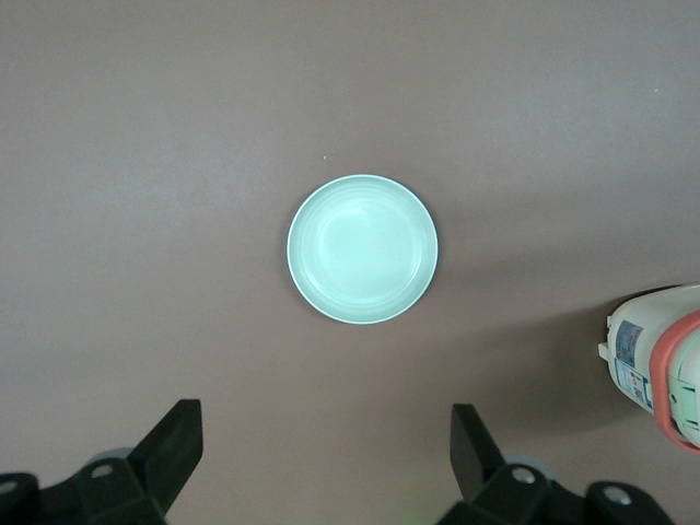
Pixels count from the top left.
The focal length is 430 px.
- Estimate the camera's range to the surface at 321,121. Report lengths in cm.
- Around 52.5 cm
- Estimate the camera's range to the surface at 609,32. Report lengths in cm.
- Around 50.2 cm
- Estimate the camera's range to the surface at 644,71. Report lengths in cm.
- Around 50.9 cm
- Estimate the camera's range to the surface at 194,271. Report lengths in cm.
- Around 56.0 cm
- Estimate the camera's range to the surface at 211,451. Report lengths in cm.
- Around 62.4 cm
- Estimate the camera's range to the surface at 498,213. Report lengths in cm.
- Around 54.1 cm
